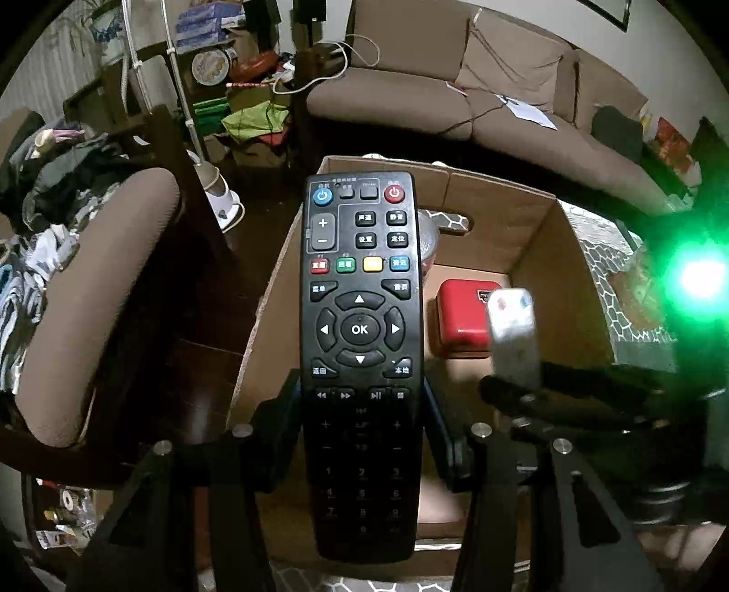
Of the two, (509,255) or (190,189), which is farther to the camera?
(190,189)

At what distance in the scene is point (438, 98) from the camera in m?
0.800

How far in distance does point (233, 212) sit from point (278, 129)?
422 millimetres

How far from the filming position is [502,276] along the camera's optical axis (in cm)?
36.9

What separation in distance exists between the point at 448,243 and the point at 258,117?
109.2 cm

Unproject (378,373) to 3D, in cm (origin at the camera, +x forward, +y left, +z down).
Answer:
(10.1, -0.5, 2.5)

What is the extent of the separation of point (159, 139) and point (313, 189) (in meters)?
0.733

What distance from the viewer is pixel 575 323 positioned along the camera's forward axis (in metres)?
0.218

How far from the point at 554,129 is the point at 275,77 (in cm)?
116.4

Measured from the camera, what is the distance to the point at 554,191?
894mm

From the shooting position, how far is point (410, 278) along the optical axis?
10.5 cm

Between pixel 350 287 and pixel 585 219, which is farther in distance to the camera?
pixel 585 219

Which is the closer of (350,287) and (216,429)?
(350,287)

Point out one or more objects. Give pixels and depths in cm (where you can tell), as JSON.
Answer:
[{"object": "black remote", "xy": [359, 318], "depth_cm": 10.3}, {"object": "bright green light", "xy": [700, 278]}]

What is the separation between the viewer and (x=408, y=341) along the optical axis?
10.2cm

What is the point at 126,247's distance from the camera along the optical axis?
1.374 ft

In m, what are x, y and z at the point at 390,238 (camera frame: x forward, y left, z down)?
(0.106, -0.010, -0.026)

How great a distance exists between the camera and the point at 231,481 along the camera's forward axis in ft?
0.181
